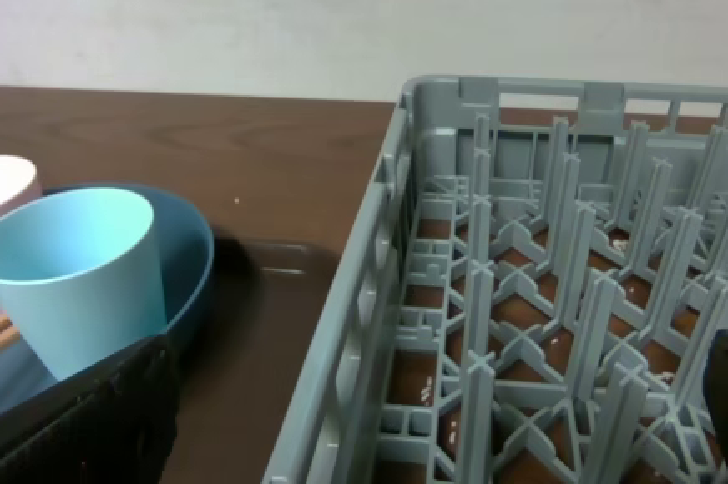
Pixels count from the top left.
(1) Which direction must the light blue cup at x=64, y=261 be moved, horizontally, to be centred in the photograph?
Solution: right
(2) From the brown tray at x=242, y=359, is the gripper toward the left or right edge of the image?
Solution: right
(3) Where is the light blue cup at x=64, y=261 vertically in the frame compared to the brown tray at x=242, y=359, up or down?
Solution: up
